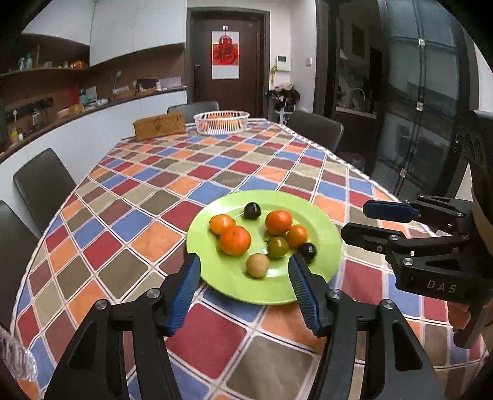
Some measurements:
Q1. Which of the two, the largest or the pale tan fruit seen at column 257, row 265, is physically smaller?
A1. The pale tan fruit

Q2. When the white basket seen at column 221, row 122 is moved to the pale tan fruit seen at column 257, row 265, is the motion up or down in the image?
A2. Down

Q3. Which way must the green plate seen at column 323, row 234 move to reach the largest, left or right?
A3. Left

Q4. Which side of the image would the green plate seen at column 323, row 234 move toward on its way to the white basket seen at column 221, row 122, the left or the right?
A4. Left

Q5. The dull green tomato seen at column 278, row 247 is the goal; which way does the white basket seen at column 221, row 122 move relative to the camera: farther or closer?
A5. Closer

Q6. From the green plate seen at column 323, row 234, which vertical direction in the image leads to the white basket seen at column 221, row 122? Say up or down.
A6. Up

Q7. The white basket seen at column 221, row 122 stays where it is. Does the largest need to move up or down in the image to get there?
A7. Up

